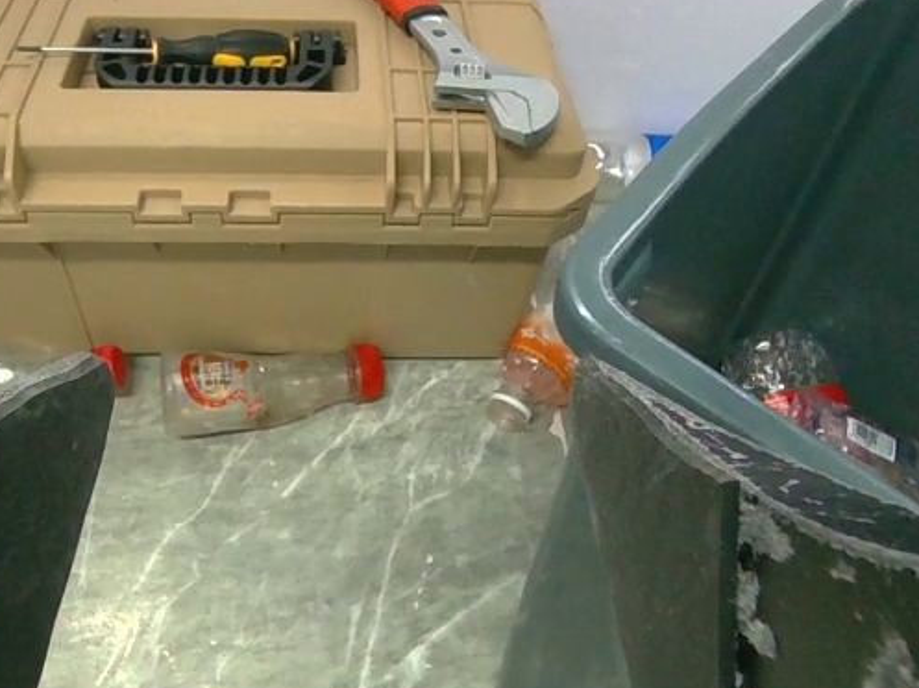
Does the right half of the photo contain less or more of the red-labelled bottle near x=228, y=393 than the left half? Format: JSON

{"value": "less"}

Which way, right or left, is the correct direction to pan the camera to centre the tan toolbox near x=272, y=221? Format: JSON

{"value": "left"}

